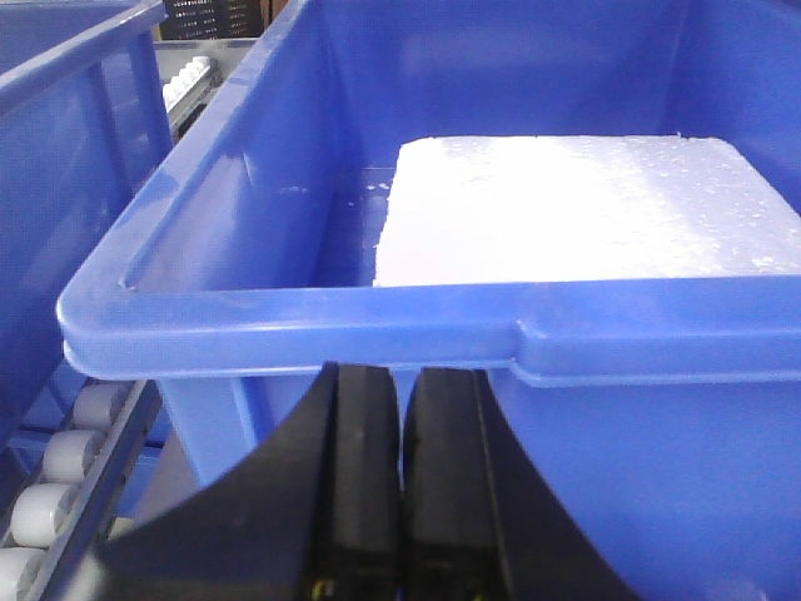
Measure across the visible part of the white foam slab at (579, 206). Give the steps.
Actual size ≈ 23.8 cm
Opposite edges: (388, 212), (784, 200)
Size in the image = √((784 - 388)² + (212 - 200)²) = 396 px
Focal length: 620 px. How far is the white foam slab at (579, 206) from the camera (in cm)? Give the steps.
Depth = focal length × actual size / size in the image = 620 × 23.8 / 396 = 37.3 cm
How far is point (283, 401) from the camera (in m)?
0.17
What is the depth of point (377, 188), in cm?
56.2
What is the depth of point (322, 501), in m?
0.08
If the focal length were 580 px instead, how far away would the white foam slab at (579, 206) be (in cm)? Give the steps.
Depth = focal length × actual size / size in the image = 580 × 23.8 / 396 = 34.9 cm
